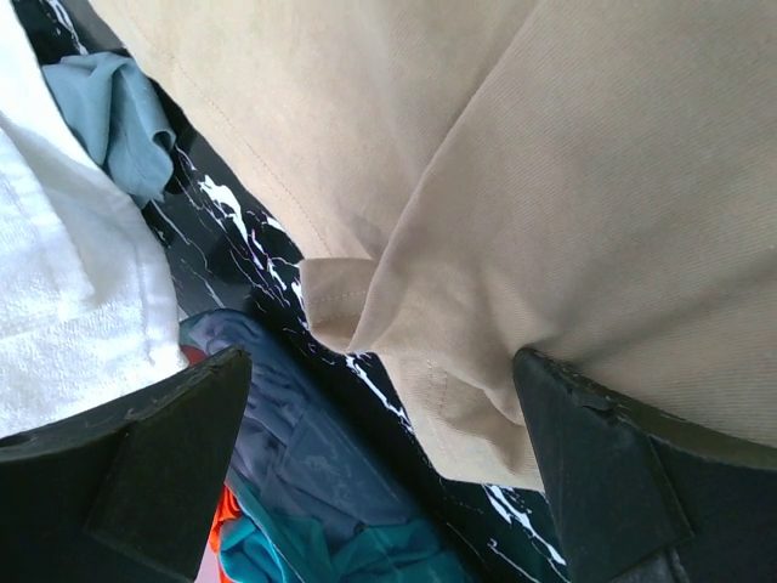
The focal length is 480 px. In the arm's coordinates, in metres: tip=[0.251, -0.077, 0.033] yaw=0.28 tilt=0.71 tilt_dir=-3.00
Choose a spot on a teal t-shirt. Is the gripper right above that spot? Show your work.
Teal t-shirt: pixel (352, 553)
Spot straight below the gripper: (398, 344)
Gap right in the image ≈ -0.001 m
Gap up in the image ≈ -0.142 m
Image right, in the arm's axes = (cos(yaw), sin(yaw)) = (cos(0.28), sin(0.28)) = (0.961, 0.276)
Image up, in the arm's axes = (-sin(yaw), cos(yaw)) = (-0.276, 0.961)
Move = gap right × image right + gap up × image up = -0.001 × (0.961, 0.276) + (-0.142) × (-0.276, 0.961) = (0.038, -0.137) m
Target = tip + move = (0.251, -0.077) + (0.038, -0.137) = (0.289, -0.214) m
Length of the move = √(0.038² + (-0.137)²) = 0.142 m
Lined up (within 0.02 m)? 0.142 ≥ 0.02, so no
